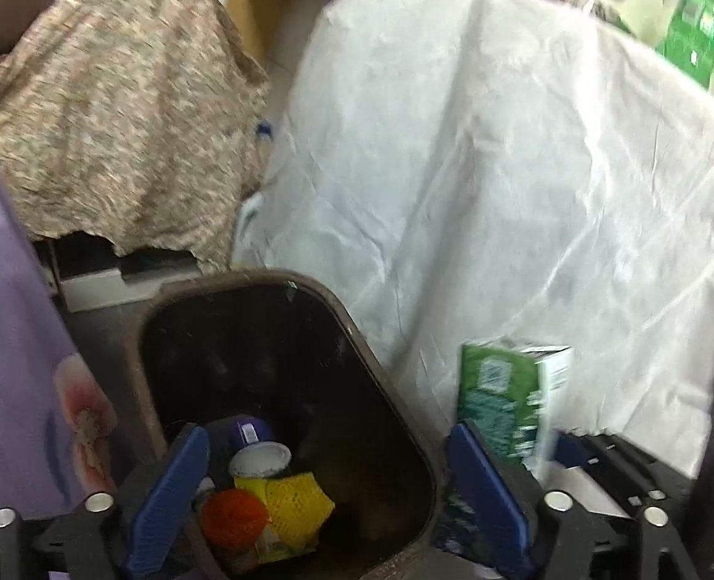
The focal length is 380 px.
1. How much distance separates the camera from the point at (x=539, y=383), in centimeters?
14 cm
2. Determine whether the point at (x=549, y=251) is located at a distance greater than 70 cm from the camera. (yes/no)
No
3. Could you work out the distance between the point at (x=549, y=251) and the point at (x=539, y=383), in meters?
0.16 m
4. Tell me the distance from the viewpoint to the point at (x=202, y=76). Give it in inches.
22 in
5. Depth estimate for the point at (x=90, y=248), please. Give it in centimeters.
72 cm
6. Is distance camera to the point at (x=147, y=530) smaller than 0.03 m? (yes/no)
No
